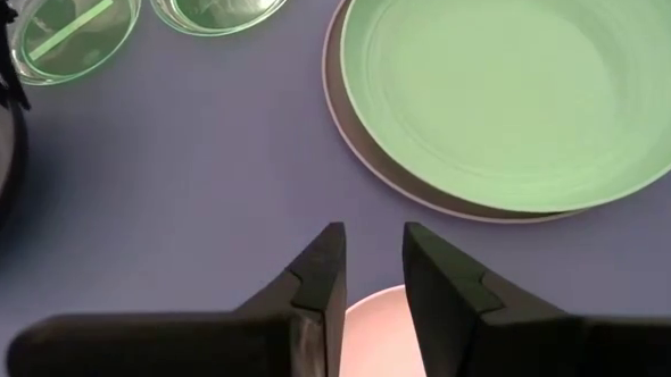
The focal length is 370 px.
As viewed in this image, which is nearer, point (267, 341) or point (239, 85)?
point (267, 341)

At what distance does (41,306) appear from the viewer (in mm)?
288

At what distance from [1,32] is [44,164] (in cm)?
11.0

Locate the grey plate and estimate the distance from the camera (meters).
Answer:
[350,130], 0.290 meters

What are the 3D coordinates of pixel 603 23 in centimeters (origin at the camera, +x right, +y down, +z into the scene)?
(21.1, -13.0, 28.7)

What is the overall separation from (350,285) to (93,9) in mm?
381

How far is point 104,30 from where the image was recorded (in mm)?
367

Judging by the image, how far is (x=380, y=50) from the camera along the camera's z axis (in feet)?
0.97

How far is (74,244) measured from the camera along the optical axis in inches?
11.85

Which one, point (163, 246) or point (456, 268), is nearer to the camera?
point (456, 268)

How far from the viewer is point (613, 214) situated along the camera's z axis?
10.18 inches

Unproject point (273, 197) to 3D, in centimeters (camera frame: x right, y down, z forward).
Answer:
(-4.9, 0.7, 29.3)

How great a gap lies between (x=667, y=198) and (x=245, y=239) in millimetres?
306

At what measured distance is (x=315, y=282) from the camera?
0.07m

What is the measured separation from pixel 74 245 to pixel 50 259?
0.02m

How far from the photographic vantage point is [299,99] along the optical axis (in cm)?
31.7

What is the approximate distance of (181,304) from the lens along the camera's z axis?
0.28 m

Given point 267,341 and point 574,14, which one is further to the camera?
point 574,14
